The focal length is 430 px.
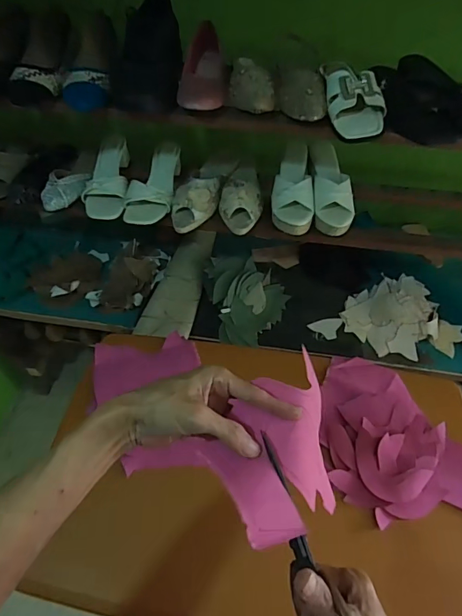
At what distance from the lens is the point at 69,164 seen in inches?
37.95

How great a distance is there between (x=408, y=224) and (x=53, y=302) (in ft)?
3.214

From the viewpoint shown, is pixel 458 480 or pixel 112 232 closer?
pixel 458 480

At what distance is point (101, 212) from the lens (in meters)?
0.868

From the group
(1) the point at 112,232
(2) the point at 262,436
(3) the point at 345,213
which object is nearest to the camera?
(2) the point at 262,436

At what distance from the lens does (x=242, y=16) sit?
937mm

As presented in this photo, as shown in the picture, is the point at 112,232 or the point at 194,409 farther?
the point at 112,232

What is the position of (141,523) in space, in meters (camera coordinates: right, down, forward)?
(-0.147, 0.355, 0.709)

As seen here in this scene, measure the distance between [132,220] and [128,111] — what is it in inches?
9.14

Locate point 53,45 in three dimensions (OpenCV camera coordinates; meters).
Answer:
(-0.290, -0.430, 0.703)

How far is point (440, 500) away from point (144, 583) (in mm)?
496

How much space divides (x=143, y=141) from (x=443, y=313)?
2.858 ft

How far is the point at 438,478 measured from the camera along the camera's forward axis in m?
0.723

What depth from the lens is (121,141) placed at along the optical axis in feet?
3.174

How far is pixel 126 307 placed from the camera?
3.395 feet

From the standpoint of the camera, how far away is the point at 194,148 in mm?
1084

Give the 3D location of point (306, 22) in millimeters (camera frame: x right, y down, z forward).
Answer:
(167, -628, 946)

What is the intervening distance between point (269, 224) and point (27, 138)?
65.8 centimetres

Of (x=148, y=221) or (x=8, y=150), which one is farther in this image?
(x=8, y=150)

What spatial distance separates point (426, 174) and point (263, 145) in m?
0.461

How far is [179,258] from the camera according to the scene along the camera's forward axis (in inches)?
41.79

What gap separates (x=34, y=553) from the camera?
0.332 meters

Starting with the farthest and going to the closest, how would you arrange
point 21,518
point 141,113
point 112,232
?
1. point 112,232
2. point 141,113
3. point 21,518
